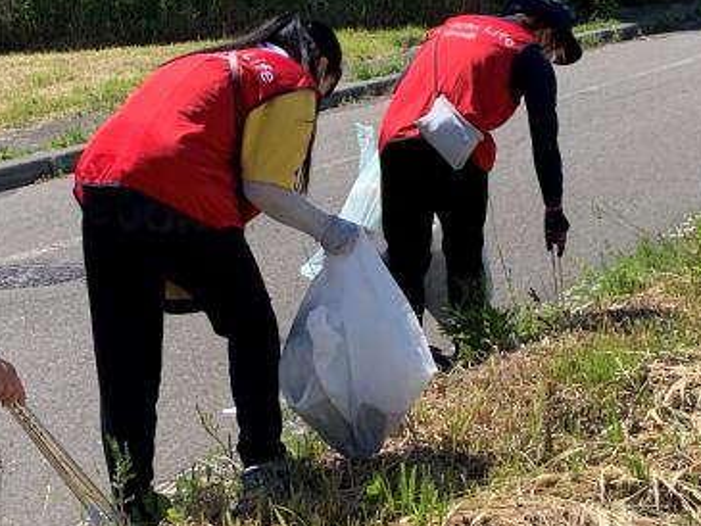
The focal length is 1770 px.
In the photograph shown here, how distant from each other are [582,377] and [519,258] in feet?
12.2

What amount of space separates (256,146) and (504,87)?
1762 mm

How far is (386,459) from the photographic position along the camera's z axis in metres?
5.12

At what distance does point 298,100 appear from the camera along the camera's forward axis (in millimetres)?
4942

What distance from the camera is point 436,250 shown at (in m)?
6.85

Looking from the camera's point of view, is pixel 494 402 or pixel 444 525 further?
pixel 494 402

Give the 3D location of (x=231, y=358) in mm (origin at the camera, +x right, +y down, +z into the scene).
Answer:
(-347, 277, 5127)

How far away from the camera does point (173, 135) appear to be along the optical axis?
489 cm

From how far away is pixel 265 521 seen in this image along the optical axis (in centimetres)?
463

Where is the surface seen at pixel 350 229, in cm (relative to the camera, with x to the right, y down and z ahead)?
(0, -10, 514)

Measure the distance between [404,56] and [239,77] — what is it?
14.0 meters

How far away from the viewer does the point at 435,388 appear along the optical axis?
5982 mm

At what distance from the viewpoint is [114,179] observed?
16.2 feet

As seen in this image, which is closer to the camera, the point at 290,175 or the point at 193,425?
the point at 290,175

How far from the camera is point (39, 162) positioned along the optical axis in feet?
42.9

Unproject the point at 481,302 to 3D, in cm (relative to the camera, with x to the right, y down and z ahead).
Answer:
(49, 15, 671)

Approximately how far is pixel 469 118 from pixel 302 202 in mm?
1543

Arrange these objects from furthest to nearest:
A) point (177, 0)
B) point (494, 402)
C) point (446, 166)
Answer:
1. point (177, 0)
2. point (446, 166)
3. point (494, 402)

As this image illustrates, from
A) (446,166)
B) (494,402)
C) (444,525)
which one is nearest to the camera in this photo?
(444,525)

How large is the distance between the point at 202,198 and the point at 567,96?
453 inches

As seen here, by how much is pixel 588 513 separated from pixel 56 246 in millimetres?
6359

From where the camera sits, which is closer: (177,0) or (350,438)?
(350,438)

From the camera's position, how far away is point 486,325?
653 centimetres
